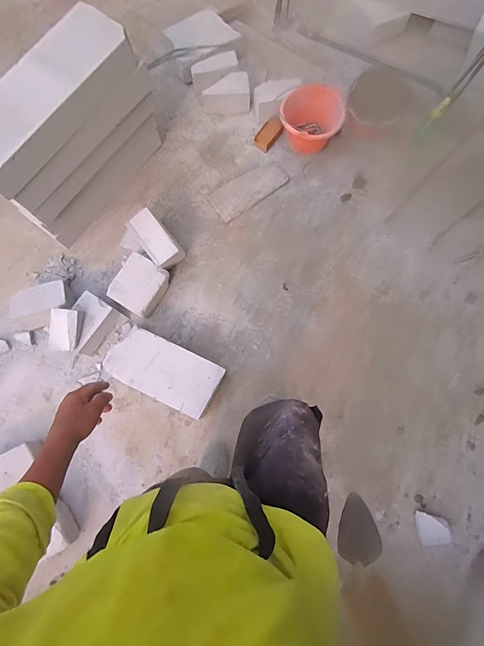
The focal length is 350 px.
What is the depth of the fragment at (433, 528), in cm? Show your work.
Edge pixels: (416, 528), (450, 528)
Physical size ≈ 11.7 cm
Size in the image = 450 - 416 = 34 px
Distance = focal length * physical size / size in the image = 350 * 11.7 / 34 = 120.4 cm
